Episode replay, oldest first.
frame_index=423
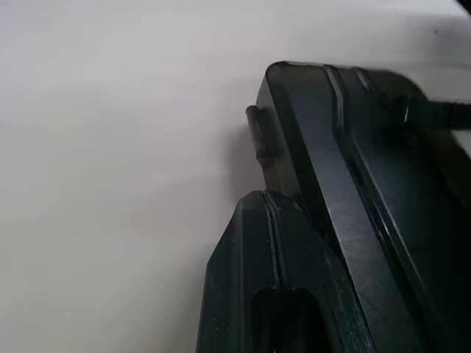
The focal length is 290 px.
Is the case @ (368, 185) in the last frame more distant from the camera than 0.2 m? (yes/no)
no
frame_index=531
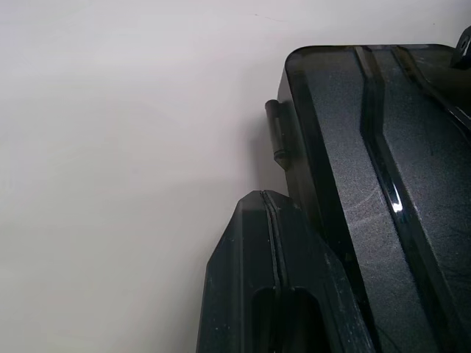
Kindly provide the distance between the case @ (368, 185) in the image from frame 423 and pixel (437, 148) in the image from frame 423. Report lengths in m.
0.033
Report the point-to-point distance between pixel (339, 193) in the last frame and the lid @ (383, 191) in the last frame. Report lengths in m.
0.013
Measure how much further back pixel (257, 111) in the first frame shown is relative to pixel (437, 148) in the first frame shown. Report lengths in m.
0.021
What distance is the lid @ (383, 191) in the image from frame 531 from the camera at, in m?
0.081
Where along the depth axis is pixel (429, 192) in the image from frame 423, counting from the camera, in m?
0.091
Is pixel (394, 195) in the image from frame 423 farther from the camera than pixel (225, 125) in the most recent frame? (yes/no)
no
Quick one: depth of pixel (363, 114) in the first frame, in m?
0.108
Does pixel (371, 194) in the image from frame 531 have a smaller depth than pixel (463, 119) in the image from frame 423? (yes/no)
yes
